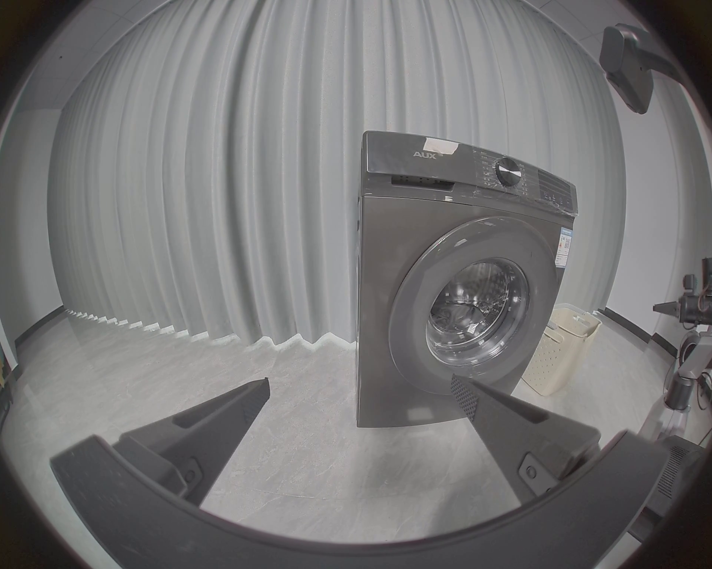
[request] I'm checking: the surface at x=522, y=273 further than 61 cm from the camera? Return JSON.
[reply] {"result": false}
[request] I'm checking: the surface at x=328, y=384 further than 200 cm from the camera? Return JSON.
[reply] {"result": false}
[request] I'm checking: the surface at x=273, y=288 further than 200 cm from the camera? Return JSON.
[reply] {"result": false}
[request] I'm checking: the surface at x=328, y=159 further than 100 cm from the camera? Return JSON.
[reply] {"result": false}
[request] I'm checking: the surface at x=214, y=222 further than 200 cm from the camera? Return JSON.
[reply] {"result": false}
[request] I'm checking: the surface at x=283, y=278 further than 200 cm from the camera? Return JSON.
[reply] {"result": false}
